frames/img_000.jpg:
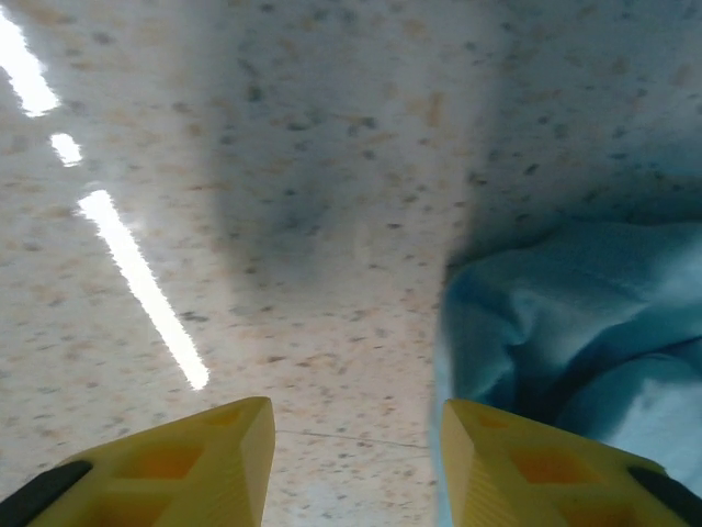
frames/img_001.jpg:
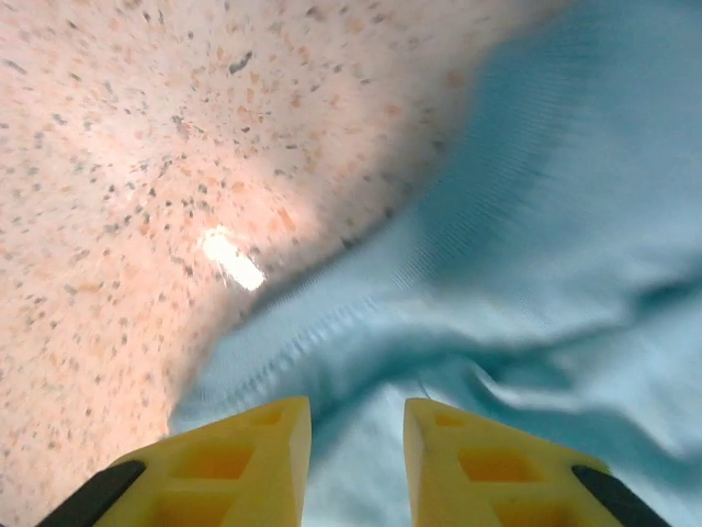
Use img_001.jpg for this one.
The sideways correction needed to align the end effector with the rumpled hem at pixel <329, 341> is 0.4 inches to the left.
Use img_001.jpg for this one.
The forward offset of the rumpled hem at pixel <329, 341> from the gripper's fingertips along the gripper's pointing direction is 1.9 inches.
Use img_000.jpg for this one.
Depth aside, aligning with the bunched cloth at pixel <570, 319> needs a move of 2.0 inches to the right and 0.6 inches up.
